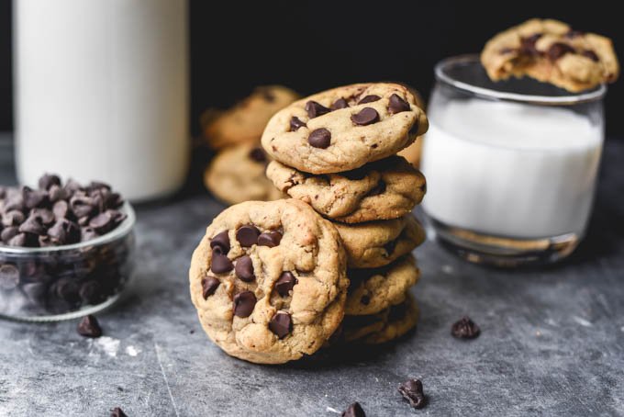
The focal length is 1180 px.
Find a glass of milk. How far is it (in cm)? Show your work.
Location: (509, 164)
Opposite edges: (476, 56), (535, 262)
Apparent size = √((535 − 476)² + (262 − 56)²) = 214 px
Actual size ≈ 10.6 cm
Depth = focal length × actual size ÷ apparent size = 1180 × 10.6 ÷ 214 = 58.4 cm
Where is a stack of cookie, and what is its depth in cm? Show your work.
Location: (359, 193)
Opposite edges: (335, 88), (394, 338)
Apparent size = √((394 − 335)² + (338 − 88)²) = 257 px
Actual size ≈ 10.7 cm
Depth = focal length × actual size ÷ apparent size = 1180 × 10.7 ÷ 257 = 49.1 cm
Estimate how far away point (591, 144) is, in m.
0.573
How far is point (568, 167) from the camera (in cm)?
56.9
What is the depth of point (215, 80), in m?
0.740
